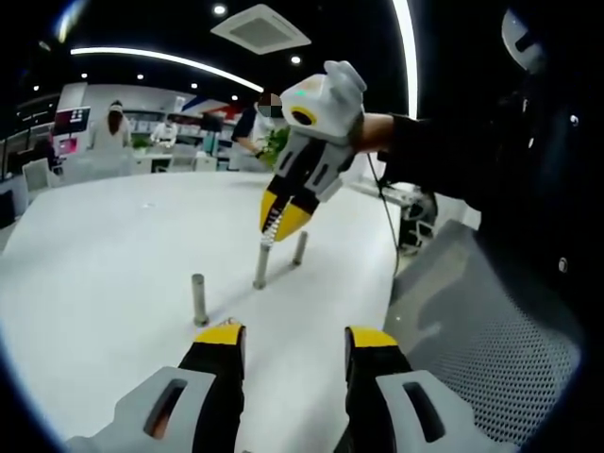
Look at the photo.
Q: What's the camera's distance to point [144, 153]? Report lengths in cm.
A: ~195.0 centimeters
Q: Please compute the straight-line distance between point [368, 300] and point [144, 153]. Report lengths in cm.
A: ~302.2 centimeters
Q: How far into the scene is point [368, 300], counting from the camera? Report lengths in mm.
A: ~281 millimeters
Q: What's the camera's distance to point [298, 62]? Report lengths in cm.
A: ~273.3 centimeters
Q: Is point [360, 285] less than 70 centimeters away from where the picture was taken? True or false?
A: True
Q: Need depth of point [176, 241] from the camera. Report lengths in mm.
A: ~312 millimeters
